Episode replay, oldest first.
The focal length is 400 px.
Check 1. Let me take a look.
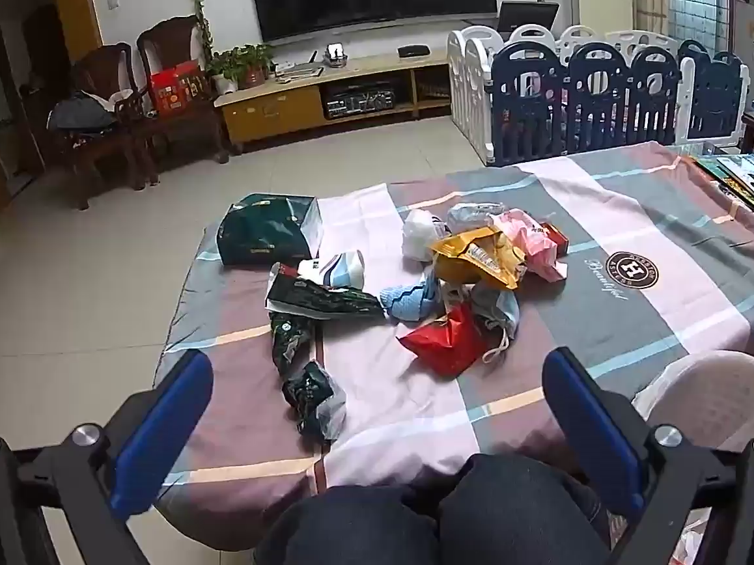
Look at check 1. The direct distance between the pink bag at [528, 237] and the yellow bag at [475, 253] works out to 12.5 cm.
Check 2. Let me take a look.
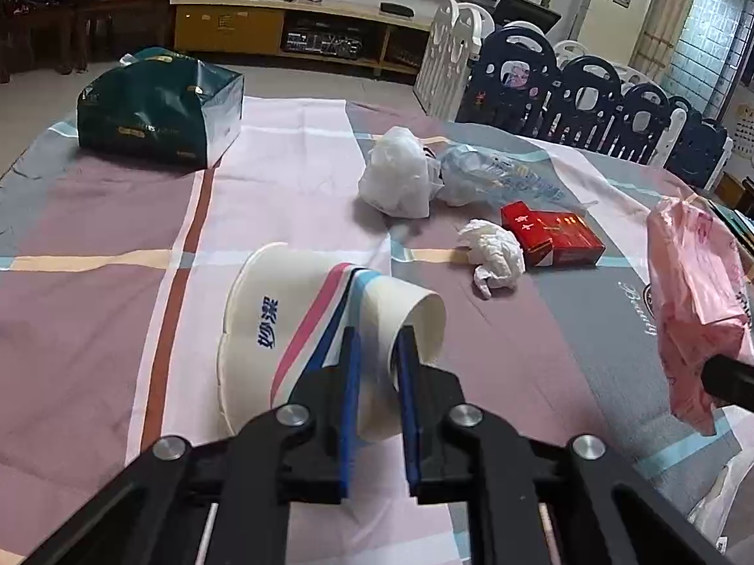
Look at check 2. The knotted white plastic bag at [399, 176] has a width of 6.3 cm.
